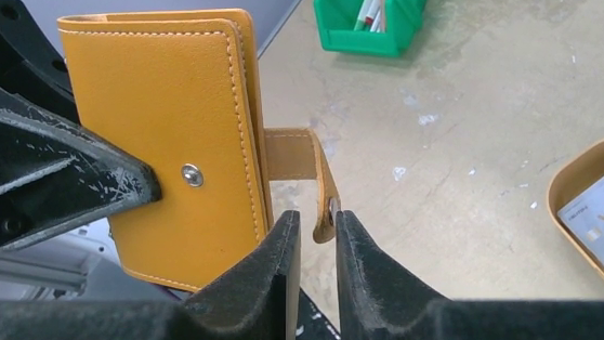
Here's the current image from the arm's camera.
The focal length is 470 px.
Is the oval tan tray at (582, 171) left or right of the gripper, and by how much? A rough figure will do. right: 0.23 m
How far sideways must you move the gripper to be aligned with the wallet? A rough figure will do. left: 0.05 m
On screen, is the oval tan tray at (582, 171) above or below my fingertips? above
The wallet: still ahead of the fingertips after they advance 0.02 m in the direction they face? yep
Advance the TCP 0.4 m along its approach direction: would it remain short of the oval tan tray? nope
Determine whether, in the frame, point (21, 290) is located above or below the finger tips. below
